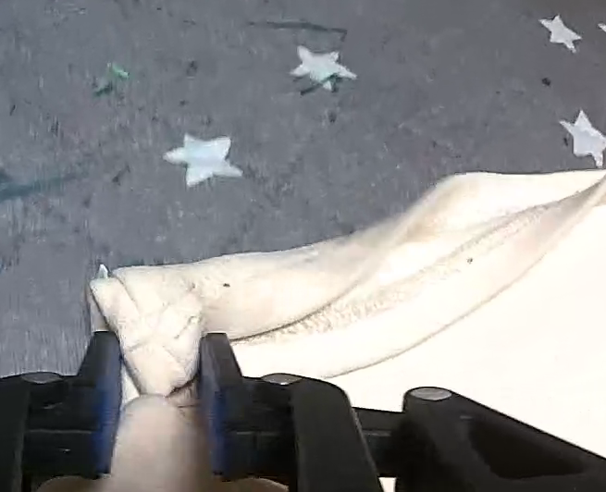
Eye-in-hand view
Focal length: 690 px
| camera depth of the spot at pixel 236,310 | 18 cm. |
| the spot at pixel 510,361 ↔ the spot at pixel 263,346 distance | 8 cm. |
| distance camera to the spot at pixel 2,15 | 24 cm. |
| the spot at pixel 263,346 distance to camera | 18 cm. |
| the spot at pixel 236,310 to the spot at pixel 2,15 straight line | 16 cm. |
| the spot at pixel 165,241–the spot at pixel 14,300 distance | 5 cm. |
